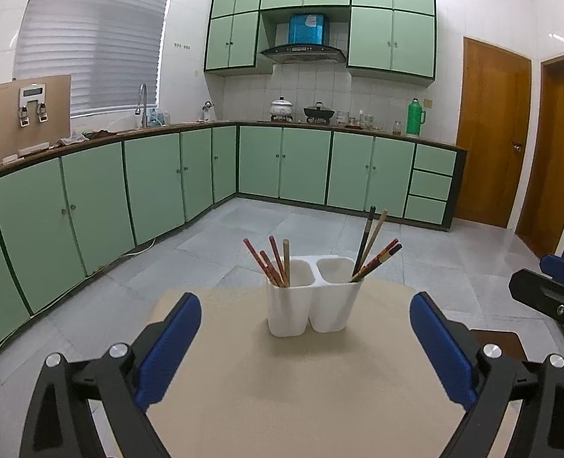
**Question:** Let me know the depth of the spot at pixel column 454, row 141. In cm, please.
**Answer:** 218.1 cm

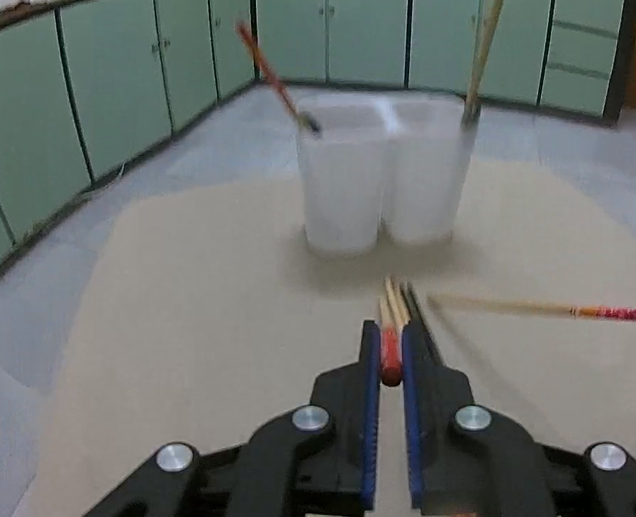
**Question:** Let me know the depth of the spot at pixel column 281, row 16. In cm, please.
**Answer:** 219.1 cm

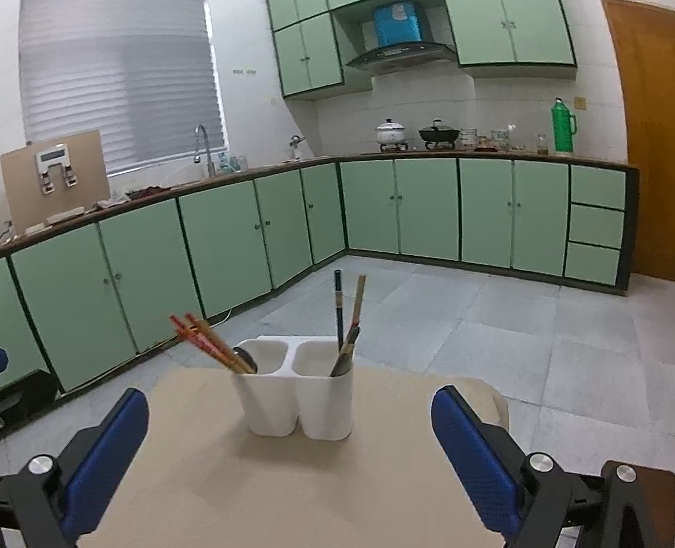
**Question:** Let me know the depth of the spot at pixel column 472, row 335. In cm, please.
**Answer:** 150.7 cm

